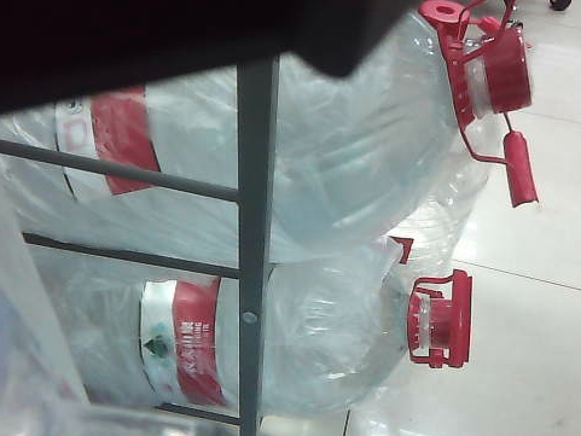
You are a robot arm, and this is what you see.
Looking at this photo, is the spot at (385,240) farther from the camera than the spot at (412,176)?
yes
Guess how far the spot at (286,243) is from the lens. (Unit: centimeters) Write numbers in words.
forty-four centimetres
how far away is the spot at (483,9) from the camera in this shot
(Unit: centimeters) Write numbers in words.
one hundred seventy-eight centimetres
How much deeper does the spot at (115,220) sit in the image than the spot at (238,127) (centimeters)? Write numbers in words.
fifteen centimetres
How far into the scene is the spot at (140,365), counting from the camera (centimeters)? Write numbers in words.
sixty-four centimetres
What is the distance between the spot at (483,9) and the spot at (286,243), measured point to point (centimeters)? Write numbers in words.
one hundred sixty-three centimetres
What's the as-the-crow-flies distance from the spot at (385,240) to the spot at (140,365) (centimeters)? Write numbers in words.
thirty-three centimetres
